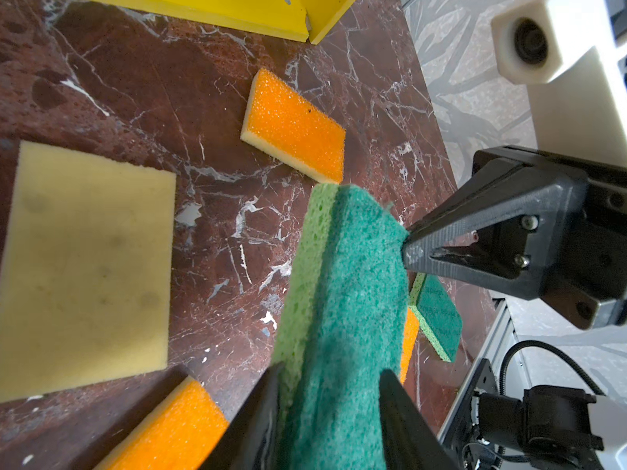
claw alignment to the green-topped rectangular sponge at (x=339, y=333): Right by 5 mm, up by 11 mm.
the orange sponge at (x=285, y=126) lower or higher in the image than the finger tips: Higher.
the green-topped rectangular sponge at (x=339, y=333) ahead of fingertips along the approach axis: 12 mm.
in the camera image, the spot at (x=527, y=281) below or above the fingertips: Above.
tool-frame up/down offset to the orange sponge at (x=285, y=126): Up by 60 mm.
